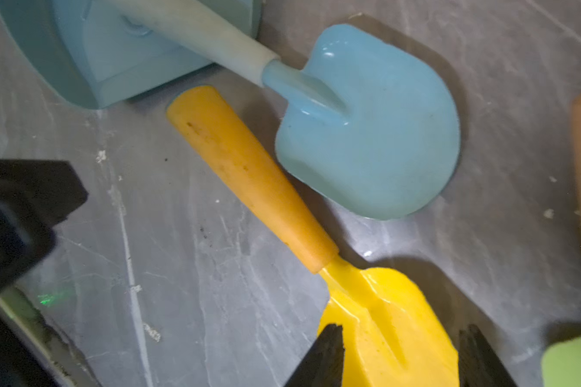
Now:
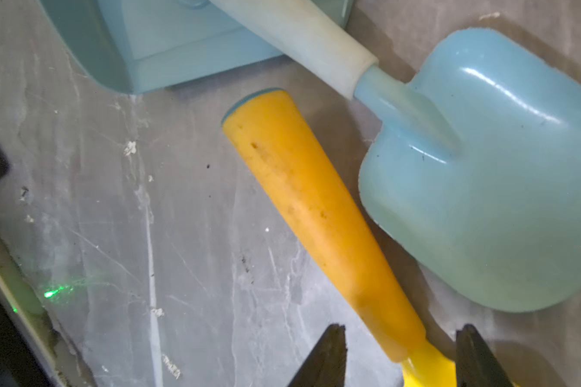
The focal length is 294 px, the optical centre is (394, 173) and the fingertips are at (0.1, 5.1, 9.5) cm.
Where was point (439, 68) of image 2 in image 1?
[322, 56]
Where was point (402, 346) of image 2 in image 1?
[319, 261]
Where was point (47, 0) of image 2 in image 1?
[22, 43]
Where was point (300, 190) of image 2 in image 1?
[227, 152]
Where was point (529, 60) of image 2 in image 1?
[375, 42]
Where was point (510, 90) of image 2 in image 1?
[371, 65]
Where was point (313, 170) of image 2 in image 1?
[236, 137]
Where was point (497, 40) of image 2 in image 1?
[352, 31]
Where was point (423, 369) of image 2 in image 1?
[339, 278]
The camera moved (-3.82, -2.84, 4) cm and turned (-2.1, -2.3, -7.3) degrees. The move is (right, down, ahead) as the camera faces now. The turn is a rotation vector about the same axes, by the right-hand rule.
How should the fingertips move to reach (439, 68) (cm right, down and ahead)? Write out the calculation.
Match in image 1: (322, 56)
Lens distortion: small
Without the rotation = (322, 56) rotated by (2.1, 2.3, 7.3) degrees = (350, 37)
Parallax in x = 350 - 439 = -89 px
Pixels from centre = 350 - 394 = -44 px
Depth = (focal length · move right - pixels from centre · move ahead) / parallax = (294 · (-3.82) - (-44) · 4) / (-89) = (-1123.08 - (-176)) / (-89) = -947.08 / (-89) = 10.6 cm
Right of the camera ≈ 1.6 cm
Down from the camera ≈ -3.5 cm
Offset = (right, down, depth) - fingertips = (1.6, -3.5, 10.6) - (0.1, 5.1, 9.5) = (1.5, -8.6, 1.1) cm
Between the fingers? no
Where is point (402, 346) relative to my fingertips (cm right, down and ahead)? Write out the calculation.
Match in image 1: (319, 261)
Lens distortion: small
Without the rotation = (319, 261) rotated by (2.1, 2.3, 7.3) degrees = (322, 239)
Parallax in y = 239 - 346 = -107 px
Pixels from centre = 239 - 173 = 66 px
Depth = (focal length · move down - pixels from centre · move ahead) / parallax = (294 · (-2.84) - 66 · 4) / (-107) = (-834.96 - 264) / (-107) = -1098.96 / (-107) = 10.3 cm
Right of the camera ≈ 0.3 cm
Down from the camera ≈ 5.7 cm
Offset = (right, down, depth) - fingertips = (0.3, 5.7, 10.3) - (0.1, 5.1, 9.5) = (0.2, 0.6, 0.8) cm
Between the fingers? yes
